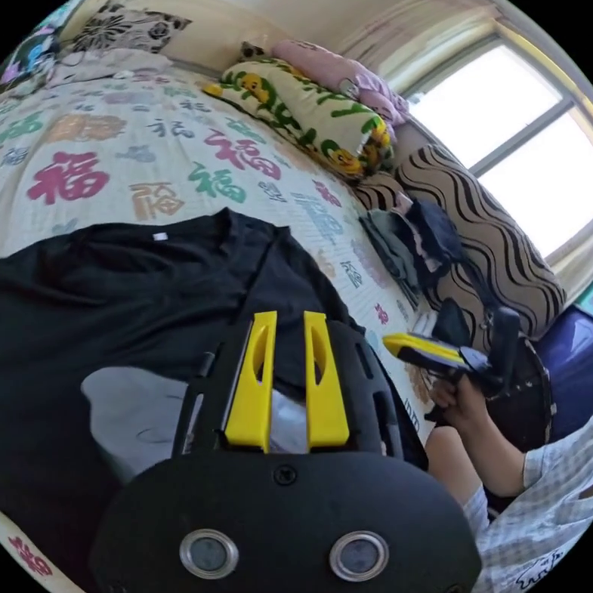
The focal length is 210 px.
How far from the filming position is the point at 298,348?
29.8cm

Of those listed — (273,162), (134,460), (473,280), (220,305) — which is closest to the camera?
(134,460)

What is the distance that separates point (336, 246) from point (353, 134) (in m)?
0.671

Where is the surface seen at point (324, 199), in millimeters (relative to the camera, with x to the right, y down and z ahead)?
(100, -342, 707)

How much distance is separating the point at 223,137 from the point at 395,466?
757 mm

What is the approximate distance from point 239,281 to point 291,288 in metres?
0.089

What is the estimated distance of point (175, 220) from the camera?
279 mm

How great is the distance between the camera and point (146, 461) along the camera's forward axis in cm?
12.6

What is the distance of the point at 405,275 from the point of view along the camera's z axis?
0.757 meters

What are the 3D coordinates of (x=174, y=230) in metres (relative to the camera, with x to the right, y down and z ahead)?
(-0.172, -0.096, 0.263)

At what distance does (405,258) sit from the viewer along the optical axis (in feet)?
2.466

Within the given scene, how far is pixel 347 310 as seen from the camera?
398mm

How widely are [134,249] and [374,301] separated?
1.716 ft

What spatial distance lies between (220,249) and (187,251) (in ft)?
0.165

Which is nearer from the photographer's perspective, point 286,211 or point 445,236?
point 286,211

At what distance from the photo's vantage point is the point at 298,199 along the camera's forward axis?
22.13 inches

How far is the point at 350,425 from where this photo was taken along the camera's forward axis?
61 mm

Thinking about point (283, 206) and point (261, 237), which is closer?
point (261, 237)

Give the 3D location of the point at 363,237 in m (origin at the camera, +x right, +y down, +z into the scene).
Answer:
(0.254, -0.223, 0.765)

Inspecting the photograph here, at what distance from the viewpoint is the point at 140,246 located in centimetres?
22.3

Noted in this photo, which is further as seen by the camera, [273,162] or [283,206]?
[273,162]

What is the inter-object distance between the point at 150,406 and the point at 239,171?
510 millimetres

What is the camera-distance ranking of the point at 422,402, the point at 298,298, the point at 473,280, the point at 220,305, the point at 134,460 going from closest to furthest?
1. the point at 134,460
2. the point at 220,305
3. the point at 298,298
4. the point at 422,402
5. the point at 473,280
